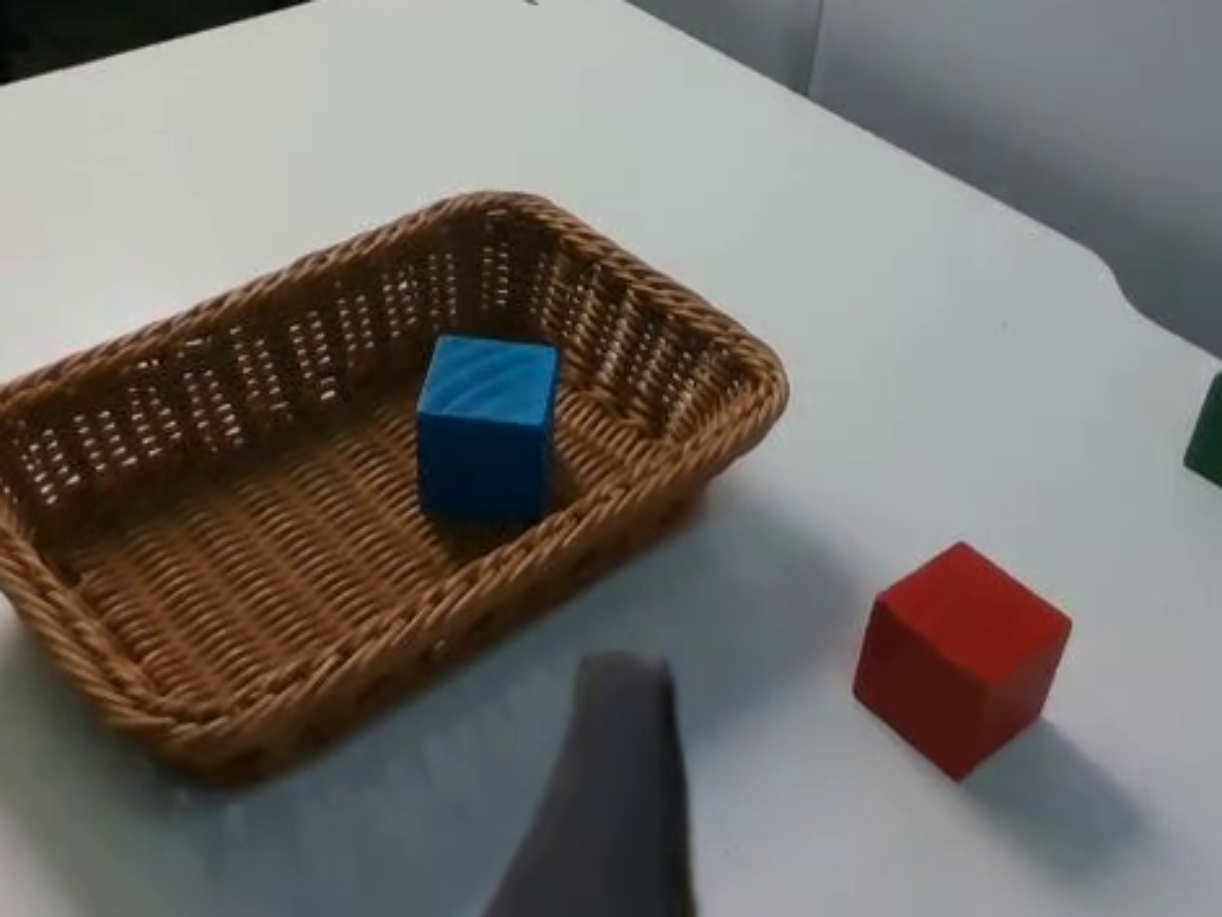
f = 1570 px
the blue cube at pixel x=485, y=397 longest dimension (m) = 0.07
